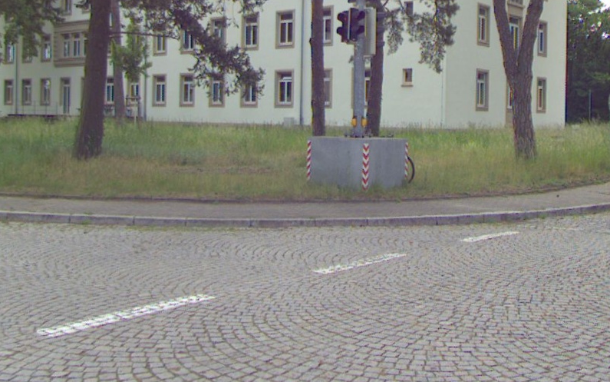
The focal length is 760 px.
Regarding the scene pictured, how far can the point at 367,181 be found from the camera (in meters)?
13.9

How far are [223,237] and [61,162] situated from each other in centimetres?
845

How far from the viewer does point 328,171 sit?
14.3m

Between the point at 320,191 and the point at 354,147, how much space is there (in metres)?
1.15

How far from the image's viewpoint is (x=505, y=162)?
17472 millimetres

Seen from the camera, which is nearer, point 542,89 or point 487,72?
point 487,72

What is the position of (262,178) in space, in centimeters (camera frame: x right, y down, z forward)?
(-78, -23, 1418)

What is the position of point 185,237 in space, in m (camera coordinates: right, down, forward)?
(-1.42, 0.52, 9.09)

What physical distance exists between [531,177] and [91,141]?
10597mm

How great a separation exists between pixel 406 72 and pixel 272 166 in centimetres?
2490

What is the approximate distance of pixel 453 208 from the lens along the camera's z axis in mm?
12336

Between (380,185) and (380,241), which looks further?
(380,185)

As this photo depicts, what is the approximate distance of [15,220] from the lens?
34.6 ft

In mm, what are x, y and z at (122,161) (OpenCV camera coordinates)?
(-4026, -652, 16697)

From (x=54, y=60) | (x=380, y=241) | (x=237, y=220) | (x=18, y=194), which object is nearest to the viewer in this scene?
(x=380, y=241)

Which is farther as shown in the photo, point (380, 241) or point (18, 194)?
point (18, 194)

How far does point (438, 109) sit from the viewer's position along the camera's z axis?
1544 inches

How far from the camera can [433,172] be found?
1565 cm

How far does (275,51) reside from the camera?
151ft

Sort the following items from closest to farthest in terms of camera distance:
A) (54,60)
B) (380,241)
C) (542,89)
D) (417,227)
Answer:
1. (380,241)
2. (417,227)
3. (542,89)
4. (54,60)

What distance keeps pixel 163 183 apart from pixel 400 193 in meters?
4.28

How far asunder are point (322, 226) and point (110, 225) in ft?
9.16

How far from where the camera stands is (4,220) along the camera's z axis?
10.5 m
